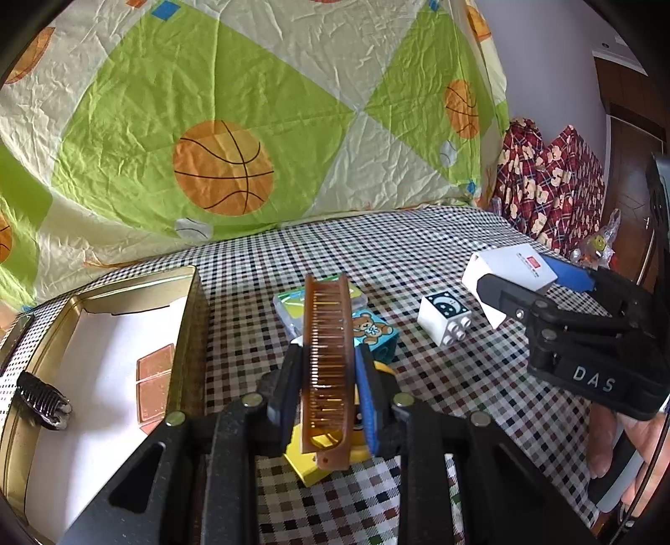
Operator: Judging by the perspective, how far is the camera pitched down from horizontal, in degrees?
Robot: approx. 31°
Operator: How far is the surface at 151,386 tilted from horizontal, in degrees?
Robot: approx. 4°
